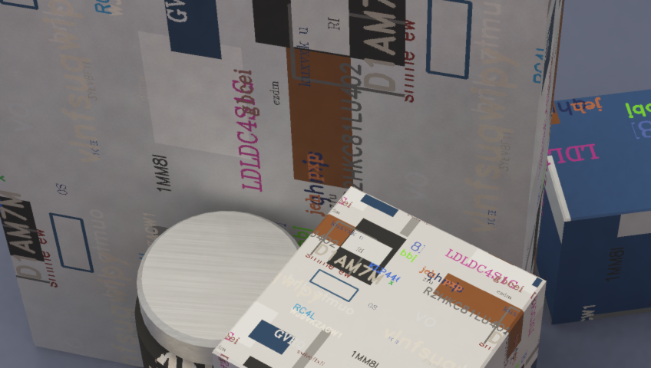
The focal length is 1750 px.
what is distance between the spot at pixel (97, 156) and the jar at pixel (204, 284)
It's about 67 mm.
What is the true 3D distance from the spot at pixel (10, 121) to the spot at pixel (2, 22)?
About 53 mm apart.
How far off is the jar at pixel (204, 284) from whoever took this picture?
Depth: 622 mm.
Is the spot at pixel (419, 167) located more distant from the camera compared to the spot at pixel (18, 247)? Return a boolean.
False
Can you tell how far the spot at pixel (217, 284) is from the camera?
622 mm, roughly.
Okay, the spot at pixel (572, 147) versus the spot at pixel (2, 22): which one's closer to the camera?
The spot at pixel (2, 22), it seems.
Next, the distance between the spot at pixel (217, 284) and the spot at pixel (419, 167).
They're about 83 mm apart.
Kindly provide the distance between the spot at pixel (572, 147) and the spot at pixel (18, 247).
roughly 231 mm
